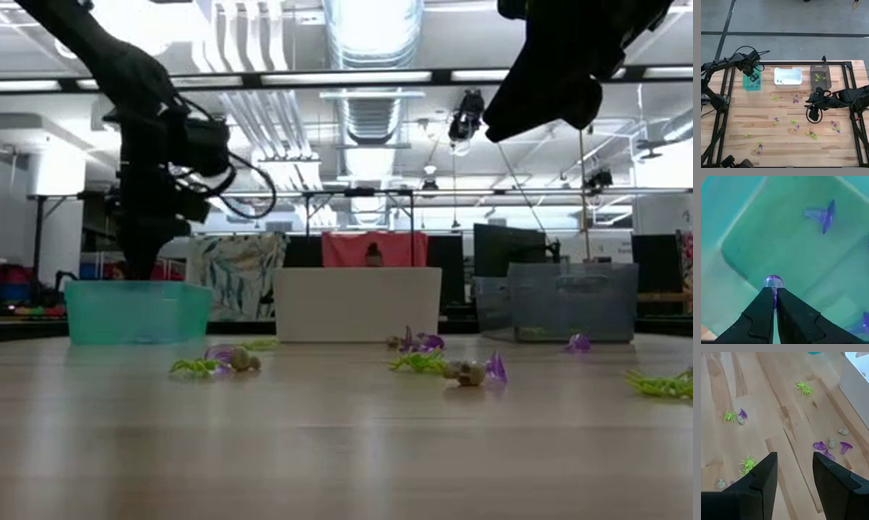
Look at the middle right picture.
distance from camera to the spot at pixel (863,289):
169 millimetres
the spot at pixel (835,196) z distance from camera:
155 millimetres
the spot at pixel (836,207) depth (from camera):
157 millimetres
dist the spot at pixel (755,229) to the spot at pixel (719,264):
45 millimetres
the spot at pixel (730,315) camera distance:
191 millimetres
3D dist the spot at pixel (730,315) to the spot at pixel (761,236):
81 millimetres
